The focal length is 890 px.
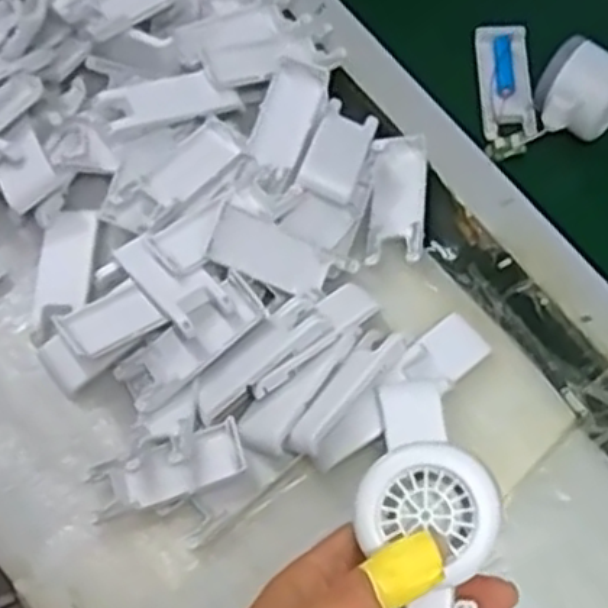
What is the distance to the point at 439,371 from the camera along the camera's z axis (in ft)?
1.91

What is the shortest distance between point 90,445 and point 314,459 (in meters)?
0.15

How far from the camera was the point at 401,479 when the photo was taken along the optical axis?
33.6cm

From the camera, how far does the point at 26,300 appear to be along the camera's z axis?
2.121 feet

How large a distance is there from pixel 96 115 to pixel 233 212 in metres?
0.15

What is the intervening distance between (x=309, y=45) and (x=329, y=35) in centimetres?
2.1

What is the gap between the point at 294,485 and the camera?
566 mm

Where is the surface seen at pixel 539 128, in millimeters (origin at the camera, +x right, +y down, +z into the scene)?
(173, -125, 664)

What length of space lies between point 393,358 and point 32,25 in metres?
0.36

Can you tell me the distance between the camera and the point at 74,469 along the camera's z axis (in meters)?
0.58

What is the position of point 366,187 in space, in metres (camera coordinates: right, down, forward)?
(0.046, -0.079, 0.647)

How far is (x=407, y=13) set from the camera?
6.060ft

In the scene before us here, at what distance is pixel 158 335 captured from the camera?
1.956ft

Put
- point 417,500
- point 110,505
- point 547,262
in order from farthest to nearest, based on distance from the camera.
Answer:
point 547,262 > point 110,505 > point 417,500

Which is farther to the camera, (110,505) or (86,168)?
(86,168)

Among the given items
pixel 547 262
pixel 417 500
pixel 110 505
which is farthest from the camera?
pixel 547 262

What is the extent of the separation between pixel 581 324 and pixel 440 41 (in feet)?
4.34

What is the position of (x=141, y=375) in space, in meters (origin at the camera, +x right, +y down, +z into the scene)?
(-0.106, 0.049, 0.594)

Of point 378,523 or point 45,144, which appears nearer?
point 378,523

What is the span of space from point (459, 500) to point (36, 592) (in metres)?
0.33

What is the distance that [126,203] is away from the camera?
64.6 centimetres

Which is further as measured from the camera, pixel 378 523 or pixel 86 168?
pixel 86 168

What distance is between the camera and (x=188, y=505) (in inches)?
21.99
